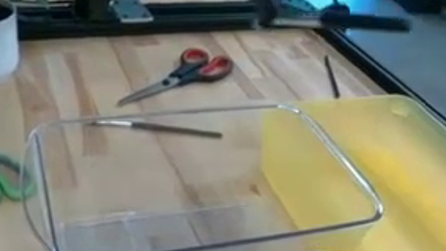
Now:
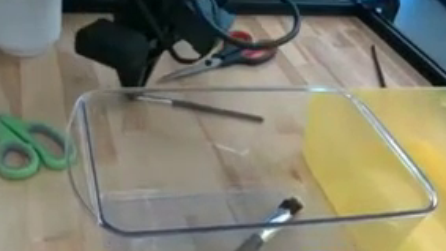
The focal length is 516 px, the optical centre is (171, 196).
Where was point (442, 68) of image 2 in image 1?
[392, 74]
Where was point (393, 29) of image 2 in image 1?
[345, 38]
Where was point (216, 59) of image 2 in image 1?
[174, 78]
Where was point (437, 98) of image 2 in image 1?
[387, 106]
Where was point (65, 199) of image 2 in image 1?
[27, 229]
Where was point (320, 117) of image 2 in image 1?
[274, 132]
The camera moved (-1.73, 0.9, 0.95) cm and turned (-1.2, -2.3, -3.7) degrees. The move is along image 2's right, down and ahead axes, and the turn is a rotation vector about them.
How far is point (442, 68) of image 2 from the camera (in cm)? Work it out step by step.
Match in image 1: (392, 74)
Lens distortion: small
Without the rotation = (392, 74) rotated by (1.2, 2.3, 3.7) degrees = (426, 76)
Shift in x = 426 − 442 = -16 px
Pixels from centre = 426 − 171 = 255 px
Depth = (focal length × move right − pixels from centre × move ahead) ÷ shift = (516 × (-1.73) − 255 × 0.95) ÷ (-16) = (-892.68 − 242.25) ÷ (-16) = -1134.93 ÷ (-16) = 70.9 cm
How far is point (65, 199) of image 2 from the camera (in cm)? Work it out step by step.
Match in image 1: (27, 229)
Lens distortion: small
Without the rotation = (27, 229) rotated by (1.2, 2.3, 3.7) degrees = (48, 209)
Shift in x = 48 − 65 = -17 px
Pixels from centre = 48 − 171 = -123 px
Depth = (focal length × move right − pixels from centre × move ahead) ÷ shift = (516 × (-1.73) − (-123) × 0.95) ÷ (-17) = (-892.68 − (-116.85)) ÷ (-17) = -775.83 ÷ (-17) = 45.6 cm
